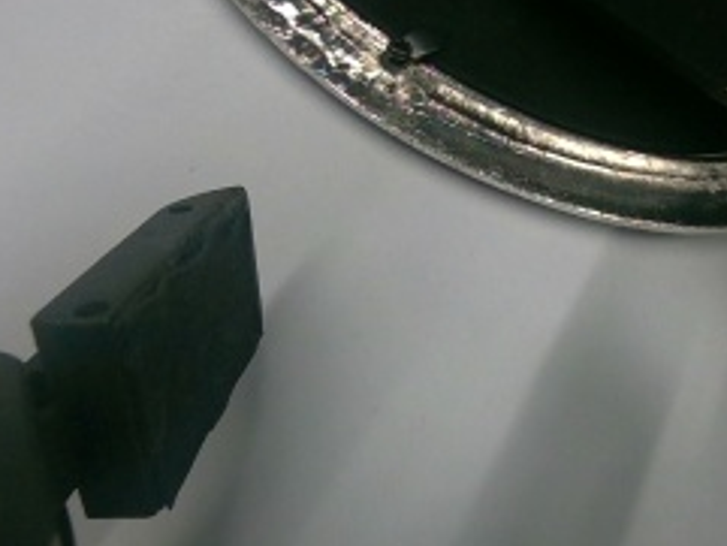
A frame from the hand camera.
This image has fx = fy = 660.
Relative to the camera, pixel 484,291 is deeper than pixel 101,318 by fifty millimetres.
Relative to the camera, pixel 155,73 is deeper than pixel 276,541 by thirty-five millimetres.
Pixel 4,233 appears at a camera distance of one hundred twelve millimetres.
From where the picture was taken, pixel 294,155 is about one hundred twenty-five millimetres away.
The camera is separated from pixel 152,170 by one hundred twenty millimetres.
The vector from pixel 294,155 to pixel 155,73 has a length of thirty-one millimetres.
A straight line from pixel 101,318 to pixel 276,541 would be forty-six millimetres long.
